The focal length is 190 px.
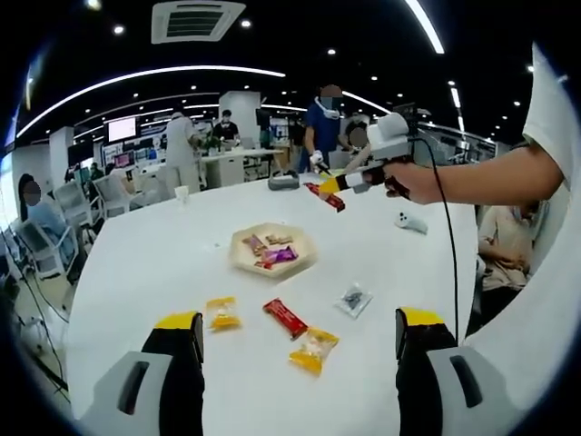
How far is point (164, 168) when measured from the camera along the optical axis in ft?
6.651

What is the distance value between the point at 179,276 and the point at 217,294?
0.119 meters

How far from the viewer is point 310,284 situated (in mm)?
378

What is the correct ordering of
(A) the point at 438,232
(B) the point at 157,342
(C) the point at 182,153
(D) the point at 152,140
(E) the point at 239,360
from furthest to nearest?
(D) the point at 152,140
(C) the point at 182,153
(A) the point at 438,232
(E) the point at 239,360
(B) the point at 157,342

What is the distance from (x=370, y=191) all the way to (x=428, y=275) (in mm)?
717

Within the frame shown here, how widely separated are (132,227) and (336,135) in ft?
5.405

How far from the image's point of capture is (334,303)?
331 millimetres

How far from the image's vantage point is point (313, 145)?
5.109 feet

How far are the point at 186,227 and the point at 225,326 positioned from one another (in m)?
0.433

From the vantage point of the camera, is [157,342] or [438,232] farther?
[438,232]

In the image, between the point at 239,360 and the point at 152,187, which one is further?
the point at 152,187

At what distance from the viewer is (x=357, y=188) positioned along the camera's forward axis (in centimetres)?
31.5

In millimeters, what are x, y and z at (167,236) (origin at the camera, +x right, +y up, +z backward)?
(-418, -44, -526)

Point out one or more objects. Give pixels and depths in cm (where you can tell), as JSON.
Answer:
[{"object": "small clear packet", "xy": [352, 298]}, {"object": "red snack bar", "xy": [286, 318], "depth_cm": 28.6}, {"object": "beige hexagonal container", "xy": [237, 261], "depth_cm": 41.4}]

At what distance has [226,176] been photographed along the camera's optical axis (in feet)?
8.843

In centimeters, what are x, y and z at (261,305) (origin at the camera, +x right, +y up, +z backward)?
(-6.2, -15.0, -32.5)

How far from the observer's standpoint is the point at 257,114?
11.197ft

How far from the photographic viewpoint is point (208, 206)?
29.94 inches
